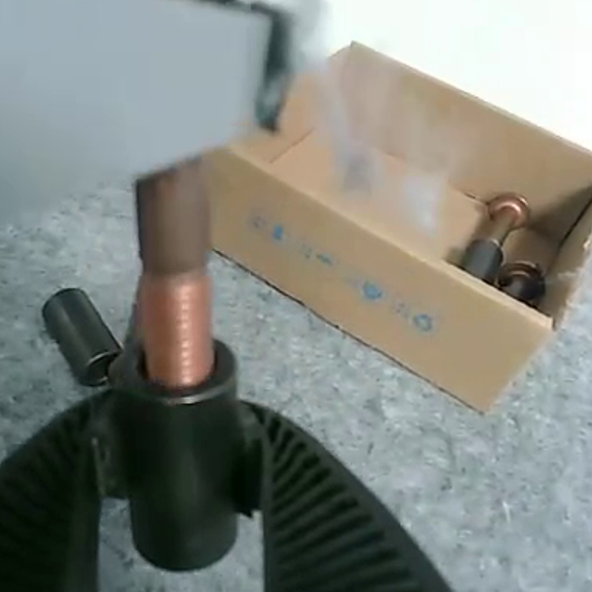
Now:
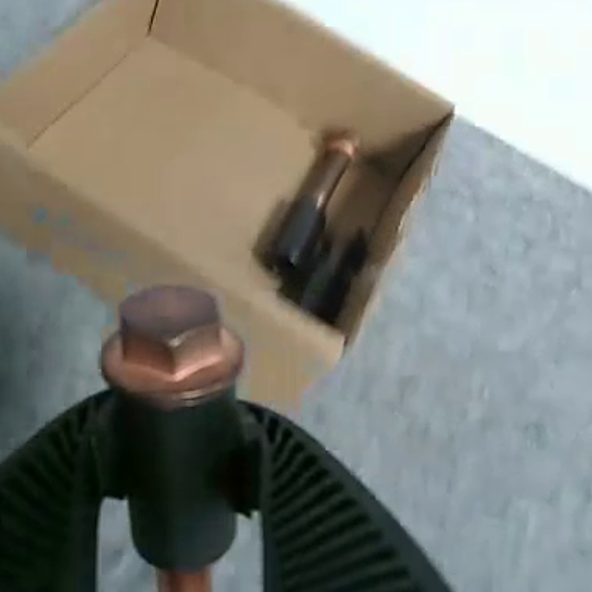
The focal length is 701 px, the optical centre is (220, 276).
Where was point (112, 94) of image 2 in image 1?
[300, 164]
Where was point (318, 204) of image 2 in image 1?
[495, 243]
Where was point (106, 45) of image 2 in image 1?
[299, 121]
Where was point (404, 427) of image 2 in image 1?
out of view
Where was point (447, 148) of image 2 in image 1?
out of view
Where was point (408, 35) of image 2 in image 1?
[557, 126]
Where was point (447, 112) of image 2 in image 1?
out of view
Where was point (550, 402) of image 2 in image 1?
out of view
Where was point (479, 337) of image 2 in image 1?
out of view
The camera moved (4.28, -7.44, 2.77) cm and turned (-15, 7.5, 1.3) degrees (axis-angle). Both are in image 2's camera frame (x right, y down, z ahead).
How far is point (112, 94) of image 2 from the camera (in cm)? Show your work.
In image 1: (300, 164)
Lens distortion: small
Corrected for the turn = (300, 164) rotated by (15, -7.5, -1.3) degrees = (205, -37)
Disparity in y = -37 − 94 = -131 px
Pixels from centre = -37 − 276 = -313 px
Depth = (focal length × move down − pixels from centre × move ahead) / disparity = (701 × (-7.44) − (-313) × 2.77) / (-131) = (-5215.44 − (-867.01)) / (-131) = -4348.43 / (-131) = 33.2 cm
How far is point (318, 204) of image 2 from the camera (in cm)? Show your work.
In image 1: (495, 243)
Lens distortion: small
Corrected for the turn = (495, 243) rotated by (15, -7.5, -1.3) degrees = (401, 52)
Disparity in y = 52 − 204 = -152 px
Pixels from centre = 52 − 276 = -224 px
Depth = (focal length × move down − pixels from centre × move ahead) / disparity = (701 × (-7.44) − (-224) × 2.77) / (-152) = (-5215.44 − (-620.48)) / (-152) = -4594.96 / (-152) = 30.2 cm
